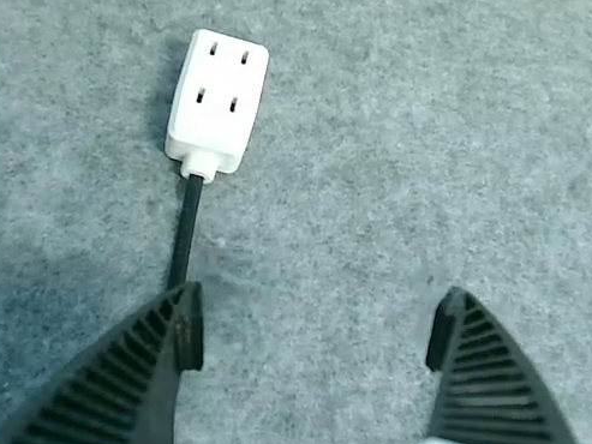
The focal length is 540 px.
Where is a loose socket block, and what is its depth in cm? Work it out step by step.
Location: (217, 103)
Endpoints: (173, 96), (255, 119)
Apparent span = √((255 - 173)² + (119 - 96)²) = 85 px
Physical span ≈ 3.1 cm
Depth = focal length × physical span / apparent span = 540 × 3.1 / 85 = 19.7 cm
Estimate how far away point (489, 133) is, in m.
0.239
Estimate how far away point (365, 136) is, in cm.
22.4
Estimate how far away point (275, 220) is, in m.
0.199
